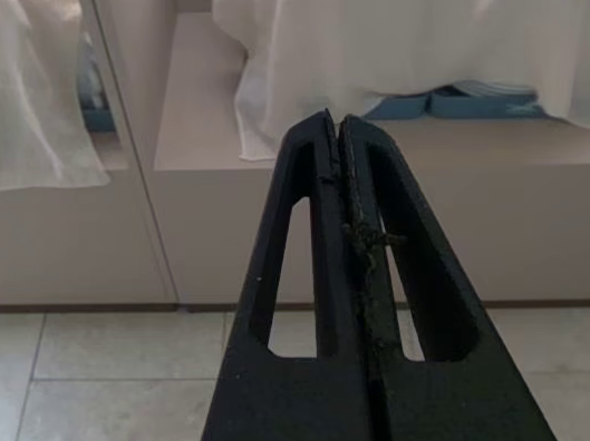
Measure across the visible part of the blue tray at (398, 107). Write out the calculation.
Physical size ≈ 8.4 cm
Edges: (369, 111), (426, 105)
Apparent size = √((426 - 369)² + (111 - 105)²) = 57 px
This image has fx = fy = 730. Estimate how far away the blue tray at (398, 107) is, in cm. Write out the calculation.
Depth = focal length × physical size / apparent size = 730 × 8.4 / 57 = 107.6 cm
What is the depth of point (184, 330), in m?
1.291
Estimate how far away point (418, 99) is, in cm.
101.6
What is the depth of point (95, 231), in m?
1.117
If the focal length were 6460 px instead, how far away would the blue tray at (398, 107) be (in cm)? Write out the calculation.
Depth = focal length × physical size / apparent size = 6460 × 8.4 / 57 = 952.0 cm
